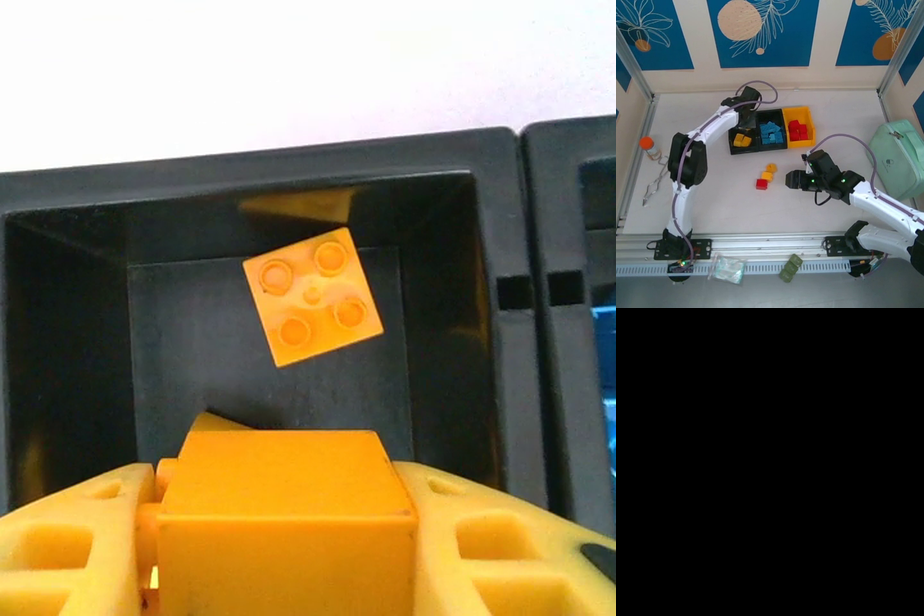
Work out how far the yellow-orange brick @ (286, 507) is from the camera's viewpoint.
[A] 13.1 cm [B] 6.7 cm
B
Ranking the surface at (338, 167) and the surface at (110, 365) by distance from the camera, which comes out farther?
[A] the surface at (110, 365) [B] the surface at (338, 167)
A
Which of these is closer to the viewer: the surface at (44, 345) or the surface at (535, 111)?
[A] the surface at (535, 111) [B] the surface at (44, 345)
B
